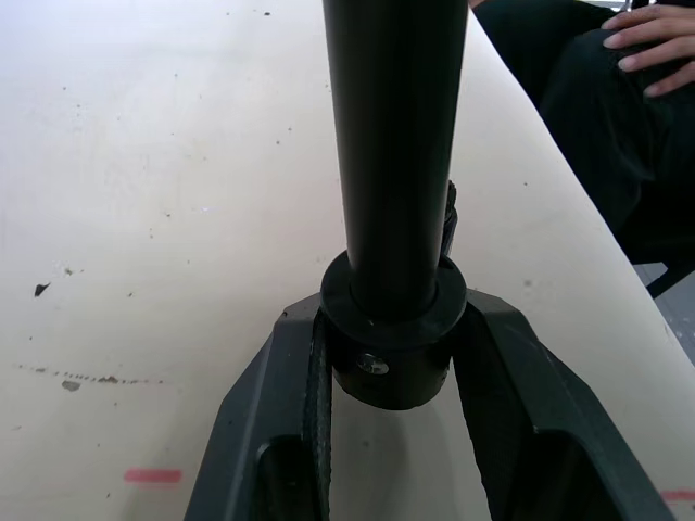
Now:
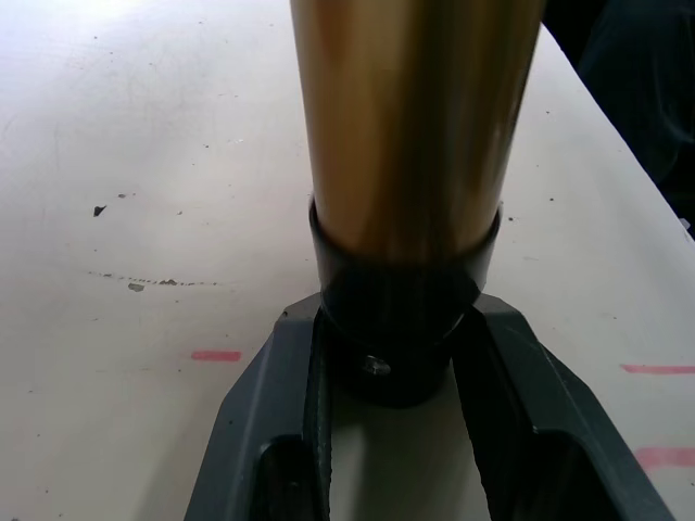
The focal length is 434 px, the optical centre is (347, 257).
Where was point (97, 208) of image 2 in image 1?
[38, 287]
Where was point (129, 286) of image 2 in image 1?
[64, 383]
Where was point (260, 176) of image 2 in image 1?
[222, 250]
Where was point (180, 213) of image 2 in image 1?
[131, 293]
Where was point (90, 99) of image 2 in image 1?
[49, 157]
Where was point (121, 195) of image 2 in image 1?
[67, 271]
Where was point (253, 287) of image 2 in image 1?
[203, 386]
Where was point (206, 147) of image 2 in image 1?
[168, 215]
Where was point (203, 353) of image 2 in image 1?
[139, 472]
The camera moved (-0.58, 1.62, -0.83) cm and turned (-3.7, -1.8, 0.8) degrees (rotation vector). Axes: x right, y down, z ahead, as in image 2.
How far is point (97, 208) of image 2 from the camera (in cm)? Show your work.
Same point in image 1: (38, 287)
Lens distortion: small
Without the rotation = (38, 287) rotated by (3.7, 1.8, -0.8) degrees = (59, 263)
Shift in y = 263 - 208 = 55 px
Pixels from centre = 263 - 257 = 6 px
Depth = (focal length * move down - pixels from centre * move ahead) / shift = (434 * 1.62 - 6 * (-0.83)) / 55 = (703.08 - (-4.98)) / 55 = 708.06 / 55 = 12.9 cm
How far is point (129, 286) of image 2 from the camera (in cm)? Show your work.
Same point in image 1: (64, 383)
Lens distortion: small
Without the rotation = (64, 383) rotated by (3.7, 1.8, -0.8) degrees = (89, 355)
Shift in y = 355 - 286 = 69 px
Pixels from centre = 355 - 257 = 98 px
Depth = (focal length * move down - pixels from centre * move ahead) / shift = (434 * 1.62 - 98 * (-0.83)) / 69 = (703.08 - (-81.34)) / 69 = 784.42 / 69 = 11.4 cm
